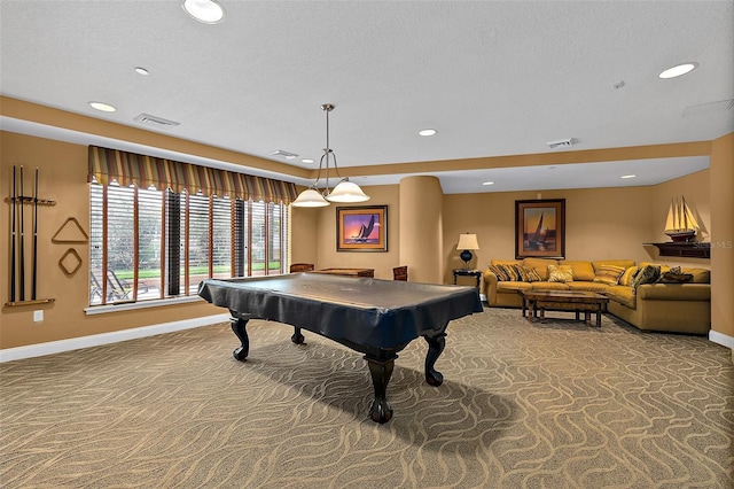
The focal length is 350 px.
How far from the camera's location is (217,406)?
2551mm

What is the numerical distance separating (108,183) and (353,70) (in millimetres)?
3334

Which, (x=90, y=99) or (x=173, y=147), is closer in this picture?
(x=90, y=99)

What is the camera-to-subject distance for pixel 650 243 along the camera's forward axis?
6.38 meters

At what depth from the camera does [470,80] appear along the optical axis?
106 inches

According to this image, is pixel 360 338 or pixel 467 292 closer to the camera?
pixel 360 338

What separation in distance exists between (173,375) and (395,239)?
4.38m

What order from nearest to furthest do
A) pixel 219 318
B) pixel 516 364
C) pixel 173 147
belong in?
pixel 516 364 → pixel 173 147 → pixel 219 318

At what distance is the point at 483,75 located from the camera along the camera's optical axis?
8.55 feet

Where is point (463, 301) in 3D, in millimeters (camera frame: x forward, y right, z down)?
(2750, 768, 450)

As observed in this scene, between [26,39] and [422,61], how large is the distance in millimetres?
2513

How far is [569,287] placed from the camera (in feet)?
19.7

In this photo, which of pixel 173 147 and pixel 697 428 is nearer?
pixel 697 428

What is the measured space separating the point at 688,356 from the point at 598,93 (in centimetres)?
290

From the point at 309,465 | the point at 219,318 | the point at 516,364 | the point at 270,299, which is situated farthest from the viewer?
the point at 219,318

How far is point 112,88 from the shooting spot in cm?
287

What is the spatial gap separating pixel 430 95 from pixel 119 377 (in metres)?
3.67

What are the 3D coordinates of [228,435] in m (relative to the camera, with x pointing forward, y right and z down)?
(2.18, -0.87, 1.20)

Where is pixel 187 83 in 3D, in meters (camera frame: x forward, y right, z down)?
(2.74, -1.42, -1.27)

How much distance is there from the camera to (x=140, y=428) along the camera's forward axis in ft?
7.38

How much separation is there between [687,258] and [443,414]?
561 centimetres

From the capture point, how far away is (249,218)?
582 cm

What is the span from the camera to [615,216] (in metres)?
6.78
